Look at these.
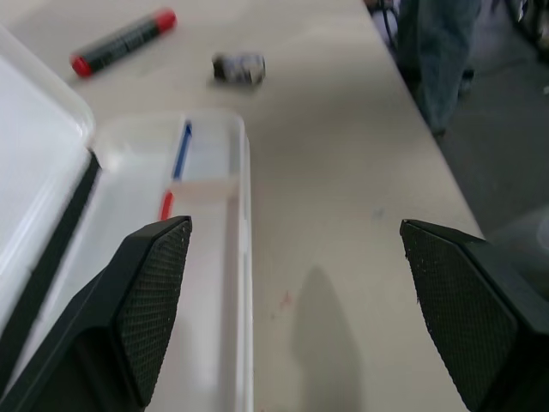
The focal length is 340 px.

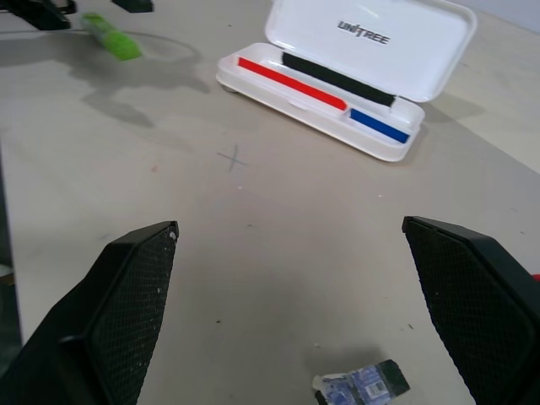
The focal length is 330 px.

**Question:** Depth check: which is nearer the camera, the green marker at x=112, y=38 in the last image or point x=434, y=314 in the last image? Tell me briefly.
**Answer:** That's point x=434, y=314 in the last image.

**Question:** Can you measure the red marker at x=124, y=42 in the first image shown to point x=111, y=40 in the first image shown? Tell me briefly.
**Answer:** That's roughly 1.2 centimeters.

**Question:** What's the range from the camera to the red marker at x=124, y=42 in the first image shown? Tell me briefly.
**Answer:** 33.0 centimeters or so.

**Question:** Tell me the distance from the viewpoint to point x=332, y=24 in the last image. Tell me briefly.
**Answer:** Point x=332, y=24 in the last image sits about 33.9 centimeters away.

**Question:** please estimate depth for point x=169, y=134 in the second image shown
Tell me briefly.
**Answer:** Somewhere near 27.8 centimeters.

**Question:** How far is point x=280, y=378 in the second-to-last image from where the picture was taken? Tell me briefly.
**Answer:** Roughly 13.5 centimeters.

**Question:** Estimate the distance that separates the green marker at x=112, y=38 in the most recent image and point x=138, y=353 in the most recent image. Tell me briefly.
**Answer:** It comes to 35.7 centimeters.

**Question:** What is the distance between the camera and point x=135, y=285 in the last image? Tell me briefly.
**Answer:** Estimated at 7.1 centimeters.

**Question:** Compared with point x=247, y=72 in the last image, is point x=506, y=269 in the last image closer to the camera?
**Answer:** Yep.

